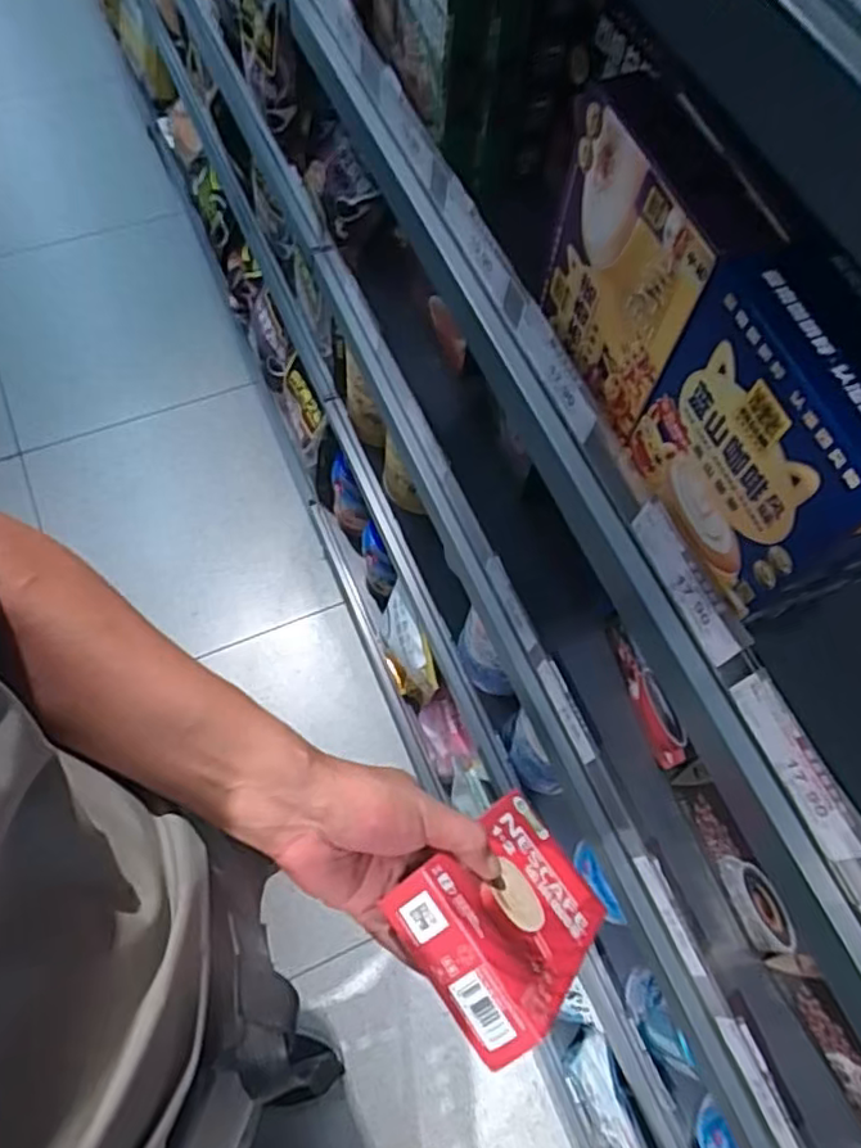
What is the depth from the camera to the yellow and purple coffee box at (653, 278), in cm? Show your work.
Edge pixels: (644, 74), (623, 438)
True span across the line of sight ≈ 20.2 cm
Apparent span = √((644 − 623)² + (438 − 74)²) = 365 px
Focal length ≈ 750 px
Depth = focal length × true span / apparent span = 750 × 20.2 / 365 = 41.5 cm
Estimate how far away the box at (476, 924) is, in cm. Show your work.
Edge pixels: (416, 868), (544, 1039)
True span across the line of sight ≈ 12.6 cm
Apparent span = √((544 − 416)² + (1039 − 868)²) = 214 px
Depth = focal length × true span / apparent span = 750 × 12.6 / 214 = 44.2 cm
